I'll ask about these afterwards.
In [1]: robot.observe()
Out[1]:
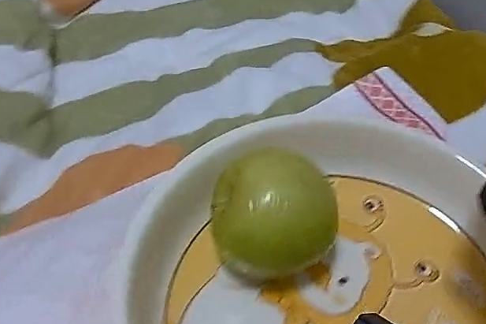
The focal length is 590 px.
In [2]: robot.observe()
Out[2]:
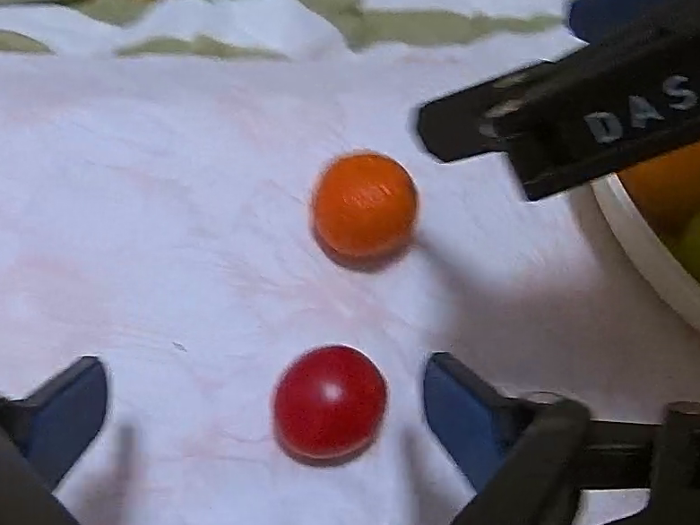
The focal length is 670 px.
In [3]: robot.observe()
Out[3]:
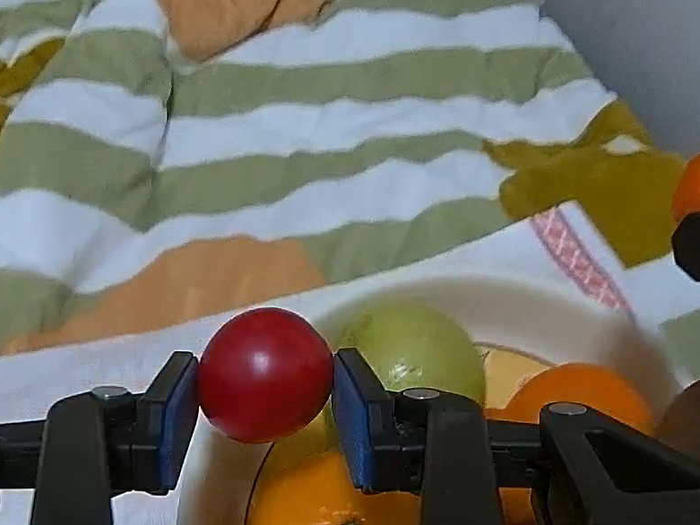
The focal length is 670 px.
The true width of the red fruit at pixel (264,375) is 32 mm.
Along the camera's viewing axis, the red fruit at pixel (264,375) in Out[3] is 142 mm out.
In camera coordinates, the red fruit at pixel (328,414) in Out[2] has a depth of 177 mm.
